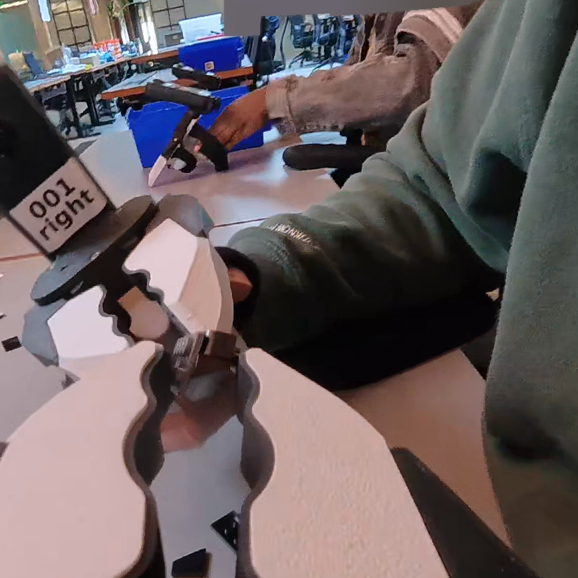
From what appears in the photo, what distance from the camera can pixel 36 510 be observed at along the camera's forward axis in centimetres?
7.0

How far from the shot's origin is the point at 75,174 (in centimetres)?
25.2

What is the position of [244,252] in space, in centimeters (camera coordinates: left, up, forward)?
(3.1, 2.0, 35.0)

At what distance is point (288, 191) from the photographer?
0.849 meters

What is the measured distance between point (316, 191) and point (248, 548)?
0.782 metres

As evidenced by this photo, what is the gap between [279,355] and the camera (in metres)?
0.390

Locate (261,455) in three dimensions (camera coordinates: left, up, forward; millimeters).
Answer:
(5, -30, 91)

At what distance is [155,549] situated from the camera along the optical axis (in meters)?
0.067

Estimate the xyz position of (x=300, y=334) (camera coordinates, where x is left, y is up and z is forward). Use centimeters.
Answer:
(-0.6, -3.5, 38.3)

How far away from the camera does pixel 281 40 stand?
4185 millimetres

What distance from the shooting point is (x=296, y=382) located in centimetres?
11.1

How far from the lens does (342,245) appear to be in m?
0.373

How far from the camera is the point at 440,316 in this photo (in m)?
0.406
